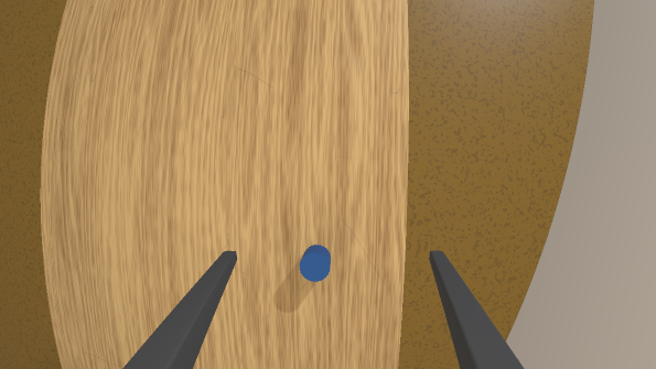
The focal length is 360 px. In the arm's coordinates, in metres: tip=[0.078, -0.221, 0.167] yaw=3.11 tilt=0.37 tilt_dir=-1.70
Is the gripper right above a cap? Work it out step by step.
Cap: at (315, 263)
Going straight down, the gripper lands at: (335, 220)
Error right in the picture: about -0.014 m
Error up in the picture: about -0.027 m
Picture right, in the arm's axes = (cos(yaw), sin(yaw)) = (cos(3.11), sin(3.11)) = (-1.000, 0.032)
Picture up, in the arm's axes = (-sin(yaw), cos(yaw)) = (-0.032, -1.000)
Move = error right * picture right + error up * picture up = -0.014 * (-1.000, 0.032) + (-0.027) * (-0.032, -1.000) = (0.015, 0.027) m
Goal = tip + move = (0.078, -0.221) + (0.015, 0.027) = (0.093, -0.194) m
Length of the move = sqrt(0.015^2 + 0.027^2) = 0.031 m
Lined up (within 0.02 m)? 0.031 >= 0.02, so no
